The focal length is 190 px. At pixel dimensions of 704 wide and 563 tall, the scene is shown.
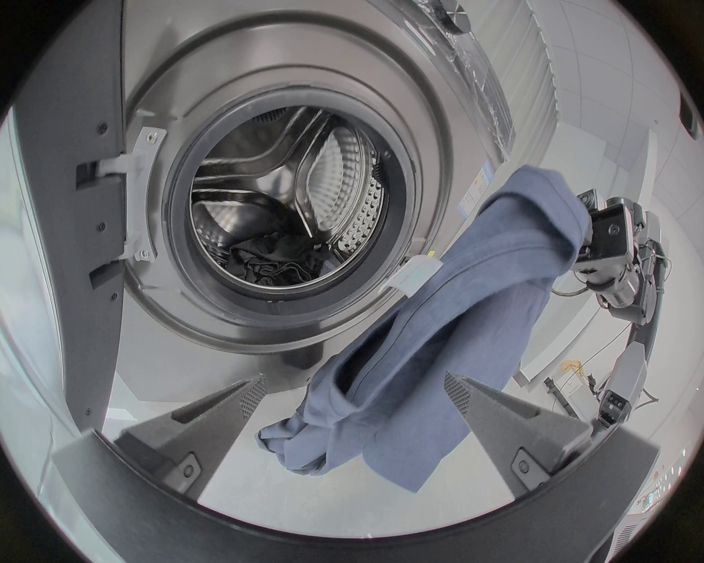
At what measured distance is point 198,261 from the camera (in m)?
0.199

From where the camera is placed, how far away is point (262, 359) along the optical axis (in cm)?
32.3

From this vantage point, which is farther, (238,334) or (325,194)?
(325,194)

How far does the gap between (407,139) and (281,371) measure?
1.567 ft

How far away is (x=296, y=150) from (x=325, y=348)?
445mm

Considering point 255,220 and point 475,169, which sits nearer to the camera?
point 475,169

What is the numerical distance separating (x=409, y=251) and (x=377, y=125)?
0.214m

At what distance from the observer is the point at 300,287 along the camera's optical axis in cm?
36.0

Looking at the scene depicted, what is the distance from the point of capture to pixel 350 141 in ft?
1.340

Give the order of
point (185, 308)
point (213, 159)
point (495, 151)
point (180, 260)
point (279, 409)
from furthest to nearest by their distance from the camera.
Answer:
point (279, 409)
point (213, 159)
point (495, 151)
point (185, 308)
point (180, 260)

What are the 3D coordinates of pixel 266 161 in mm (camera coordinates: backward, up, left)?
(-352, 262, 187)

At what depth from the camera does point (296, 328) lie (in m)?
0.323

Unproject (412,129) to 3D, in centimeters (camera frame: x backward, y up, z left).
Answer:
(-18.4, 18.2, -7.3)

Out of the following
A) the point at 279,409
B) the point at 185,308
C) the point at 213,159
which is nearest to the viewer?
the point at 185,308

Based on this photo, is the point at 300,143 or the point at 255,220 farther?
the point at 255,220

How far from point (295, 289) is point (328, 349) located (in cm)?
15.9

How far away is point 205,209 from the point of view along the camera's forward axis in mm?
365

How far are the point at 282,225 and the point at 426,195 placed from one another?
0.371 metres

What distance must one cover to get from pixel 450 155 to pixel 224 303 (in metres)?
0.373

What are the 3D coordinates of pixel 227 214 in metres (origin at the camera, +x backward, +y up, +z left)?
(-0.402, 0.164, 0.305)

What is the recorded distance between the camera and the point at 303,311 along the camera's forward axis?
0.315 m

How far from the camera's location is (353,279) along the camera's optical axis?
1.160ft

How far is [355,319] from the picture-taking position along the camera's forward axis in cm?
38.4
